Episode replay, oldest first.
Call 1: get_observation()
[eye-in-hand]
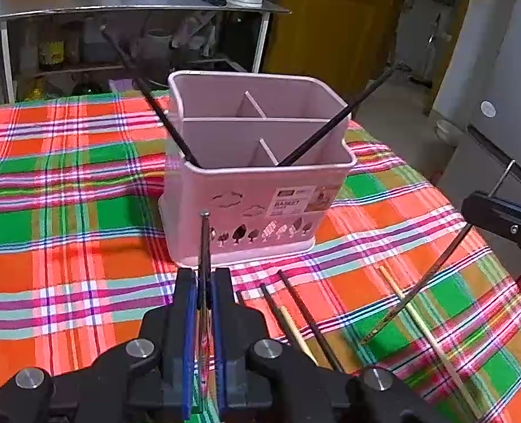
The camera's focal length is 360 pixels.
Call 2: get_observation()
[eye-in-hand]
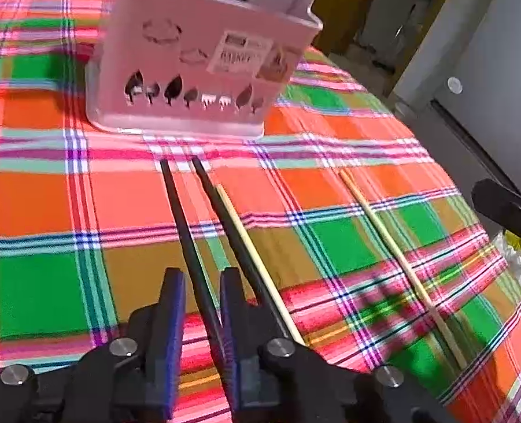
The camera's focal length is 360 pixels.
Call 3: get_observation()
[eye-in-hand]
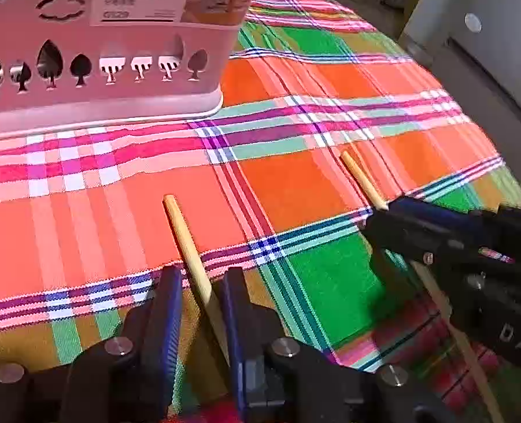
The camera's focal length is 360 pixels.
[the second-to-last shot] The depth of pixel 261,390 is 7.2 cm.
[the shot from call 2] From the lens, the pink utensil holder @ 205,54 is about 21.2 cm away.
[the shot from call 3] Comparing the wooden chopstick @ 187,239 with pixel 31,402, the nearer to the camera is pixel 31,402.
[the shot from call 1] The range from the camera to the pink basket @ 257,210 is 28.9 cm.
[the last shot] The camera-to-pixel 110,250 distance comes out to 12.3 cm.
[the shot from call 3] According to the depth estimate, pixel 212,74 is 17.1 cm from the camera.
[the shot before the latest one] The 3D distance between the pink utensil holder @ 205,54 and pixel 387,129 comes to 28.8 cm.
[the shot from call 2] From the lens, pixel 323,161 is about 30.7 cm away.
